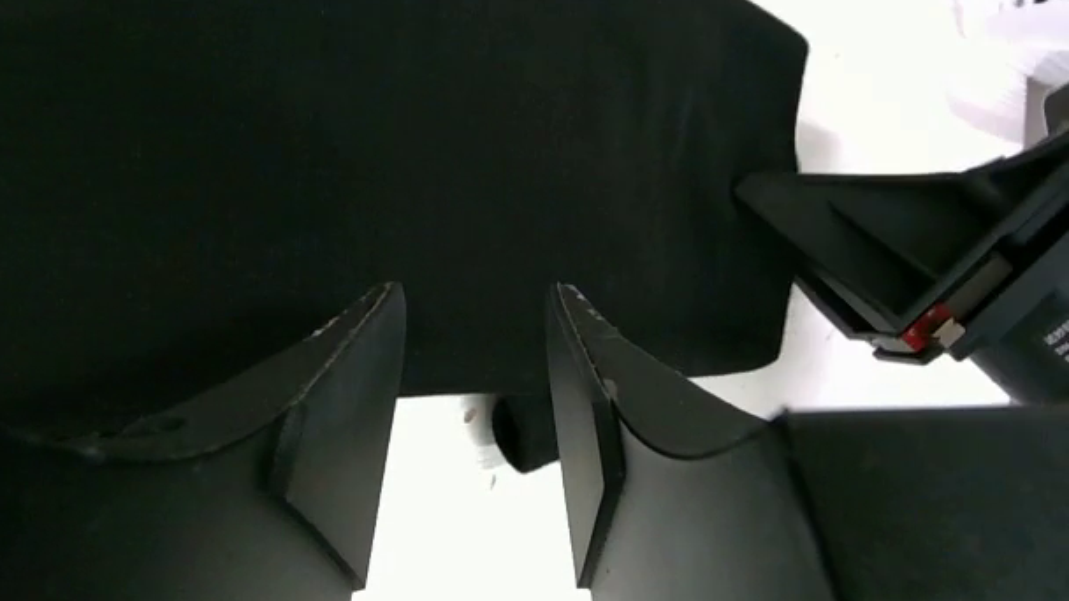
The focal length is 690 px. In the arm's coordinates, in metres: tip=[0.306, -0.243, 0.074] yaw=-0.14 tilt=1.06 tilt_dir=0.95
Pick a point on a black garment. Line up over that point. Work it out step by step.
Black garment: at (282, 55)
Spot straight below the gripper: (375, 287)
Offset right in the picture ≈ -0.027 m
Offset up in the picture ≈ 0.057 m
Picture right, in the arm's axes = (cos(yaw), sin(yaw)) = (cos(-0.14), sin(-0.14)) = (0.990, -0.140)
Picture up, in the arm's axes = (-sin(yaw), cos(yaw)) = (0.140, 0.990)
Move = offset right × picture right + offset up × picture up = -0.027 × (0.990, -0.140) + 0.057 × (0.140, 0.990) = (-0.019, 0.060) m
Target = tip + move = (0.306, -0.243) + (-0.019, 0.060) = (0.287, -0.183) m
Distance to move = √((-0.019)² + 0.060²) = 0.063 m
Lined up already (within 0.02 m)? 0.063 ≥ 0.02, so no
